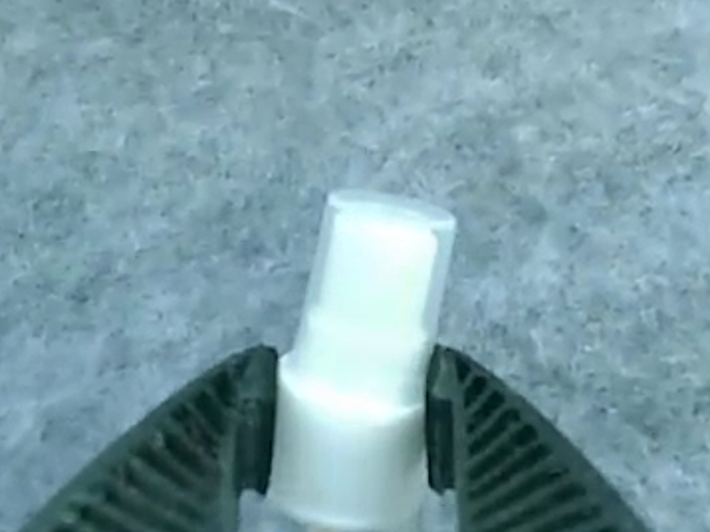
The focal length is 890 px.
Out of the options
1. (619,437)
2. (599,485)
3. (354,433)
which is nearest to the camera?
(599,485)

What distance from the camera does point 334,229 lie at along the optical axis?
12.0 cm

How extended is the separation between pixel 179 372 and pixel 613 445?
76 millimetres

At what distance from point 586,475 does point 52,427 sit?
0.334ft

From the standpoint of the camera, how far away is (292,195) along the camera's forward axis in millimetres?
172

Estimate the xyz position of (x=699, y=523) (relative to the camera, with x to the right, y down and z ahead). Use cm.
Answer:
(5.5, 4.1, 14.4)

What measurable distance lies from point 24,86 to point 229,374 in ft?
0.331

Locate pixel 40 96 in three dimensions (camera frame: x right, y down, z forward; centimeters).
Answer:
(-6.5, -3.5, 18.7)

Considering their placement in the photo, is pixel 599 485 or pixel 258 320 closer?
pixel 599 485

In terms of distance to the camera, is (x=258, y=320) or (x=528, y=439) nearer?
(x=528, y=439)

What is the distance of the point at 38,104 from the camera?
7.34 inches

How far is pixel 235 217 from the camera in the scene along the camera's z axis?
0.172 m

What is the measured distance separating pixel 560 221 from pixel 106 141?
9.1 centimetres

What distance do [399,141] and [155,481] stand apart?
92 mm

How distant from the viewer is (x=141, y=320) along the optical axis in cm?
16.7

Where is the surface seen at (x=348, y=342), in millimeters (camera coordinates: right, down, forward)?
(-1, 10, 120)

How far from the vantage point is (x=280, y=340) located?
0.162 m

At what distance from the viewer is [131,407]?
16.2 centimetres

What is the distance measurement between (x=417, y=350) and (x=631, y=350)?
52mm

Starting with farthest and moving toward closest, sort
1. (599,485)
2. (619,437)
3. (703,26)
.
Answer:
1. (703,26)
2. (619,437)
3. (599,485)

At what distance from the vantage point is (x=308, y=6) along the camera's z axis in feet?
0.607

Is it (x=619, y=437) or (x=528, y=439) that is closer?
(x=528, y=439)

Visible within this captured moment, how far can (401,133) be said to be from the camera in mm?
173
